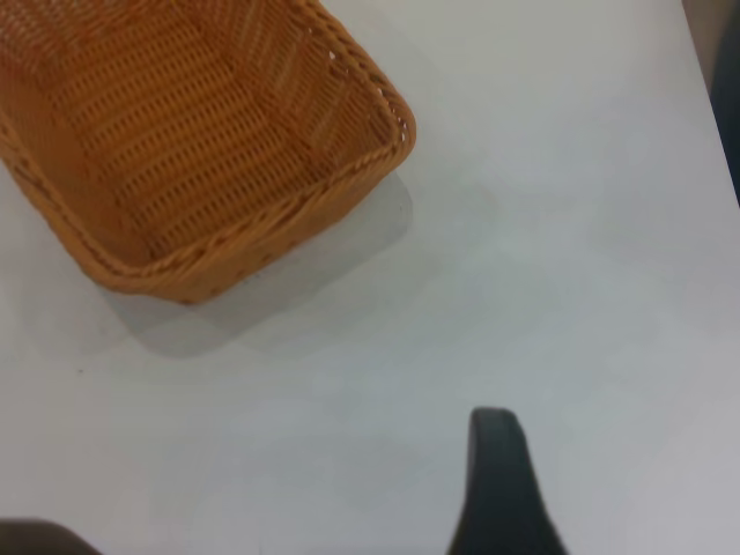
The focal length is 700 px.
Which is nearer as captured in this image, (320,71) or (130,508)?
(130,508)

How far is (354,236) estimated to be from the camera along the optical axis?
18.86 inches

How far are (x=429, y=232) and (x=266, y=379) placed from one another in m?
0.15

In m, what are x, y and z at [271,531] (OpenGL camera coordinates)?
(-0.052, -0.139, -0.395)

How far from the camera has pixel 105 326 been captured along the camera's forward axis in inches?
17.38

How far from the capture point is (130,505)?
0.40 m

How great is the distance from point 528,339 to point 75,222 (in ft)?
0.91

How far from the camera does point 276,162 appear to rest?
487 mm

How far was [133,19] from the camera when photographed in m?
0.52

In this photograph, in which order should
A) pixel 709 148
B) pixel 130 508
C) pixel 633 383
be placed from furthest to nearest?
pixel 709 148 > pixel 633 383 > pixel 130 508

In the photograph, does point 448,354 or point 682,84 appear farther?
point 682,84

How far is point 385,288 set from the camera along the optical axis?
46.3cm

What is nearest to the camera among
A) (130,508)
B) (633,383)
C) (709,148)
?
(130,508)

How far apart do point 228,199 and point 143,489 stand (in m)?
0.19

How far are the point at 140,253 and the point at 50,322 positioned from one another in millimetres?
72

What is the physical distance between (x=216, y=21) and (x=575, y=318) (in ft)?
1.06

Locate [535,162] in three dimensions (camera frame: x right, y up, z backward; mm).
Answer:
(125, 88, -513)

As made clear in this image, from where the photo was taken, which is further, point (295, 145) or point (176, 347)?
point (295, 145)

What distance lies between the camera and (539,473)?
417mm

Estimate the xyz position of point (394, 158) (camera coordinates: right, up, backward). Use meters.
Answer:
(0.018, 0.072, -0.406)

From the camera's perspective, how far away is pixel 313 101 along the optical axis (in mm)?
471

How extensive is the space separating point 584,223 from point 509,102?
0.11 m

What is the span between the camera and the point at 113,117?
1.610ft
